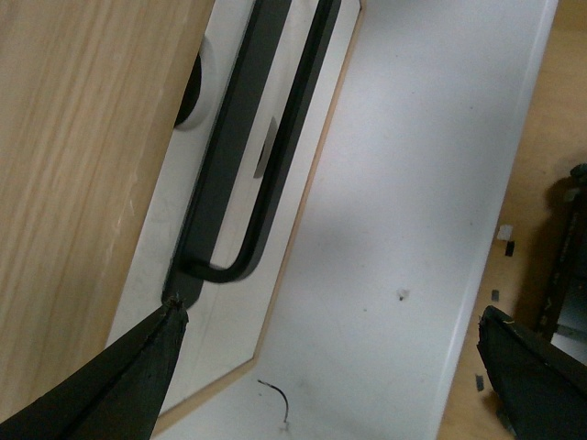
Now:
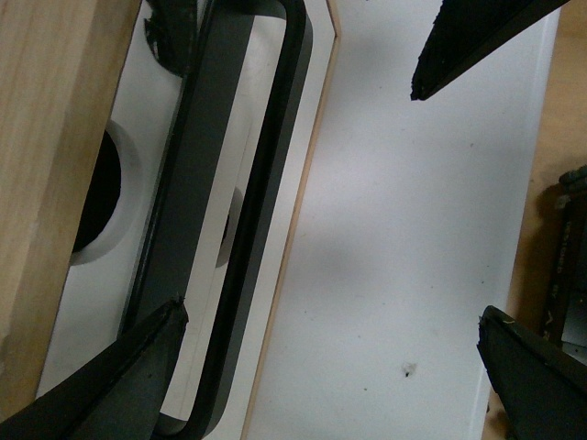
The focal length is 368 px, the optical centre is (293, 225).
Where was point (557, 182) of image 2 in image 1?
[568, 175]
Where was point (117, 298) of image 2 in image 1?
[192, 169]
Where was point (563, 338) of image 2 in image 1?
[559, 322]
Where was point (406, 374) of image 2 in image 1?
[400, 298]
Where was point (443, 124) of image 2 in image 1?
[448, 89]
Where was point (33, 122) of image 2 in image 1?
[160, 29]
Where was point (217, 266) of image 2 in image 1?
[255, 177]
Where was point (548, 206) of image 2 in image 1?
[558, 199]
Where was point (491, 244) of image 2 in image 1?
[481, 192]
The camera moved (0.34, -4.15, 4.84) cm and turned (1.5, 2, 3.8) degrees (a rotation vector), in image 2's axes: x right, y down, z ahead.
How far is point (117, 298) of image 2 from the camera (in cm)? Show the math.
Same point in image 1: (192, 169)
Lens distortion: small
Without the rotation = (192, 169) rotated by (-1.5, -2, -3.8) degrees = (175, 186)
Disparity in y = 186 − 298 = -112 px
Pixels from centre = 186 − 225 = -39 px
Depth = (focal length × move down − pixels from centre × move ahead) / disparity = (368 × (-4.15) − (-39) × 4.84) / (-112) = (-1527.2 − (-188.76)) / (-112) = -1338.44 / (-112) = 12.0 cm
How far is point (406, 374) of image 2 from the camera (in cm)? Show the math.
Same point in image 1: (400, 298)
Lens distortion: small
Without the rotation = (400, 298) rotated by (-1.5, -2, -3.8) degrees = (392, 300)
Disparity in y = 300 − 374 = -74 px
Pixels from centre = 300 − 225 = 75 px
Depth = (focal length × move down − pixels from centre × move ahead) / disparity = (368 × (-4.15) − 75 × 4.84) / (-74) = (-1527.2 − 363) / (-74) = -1890.2 / (-74) = 25.5 cm
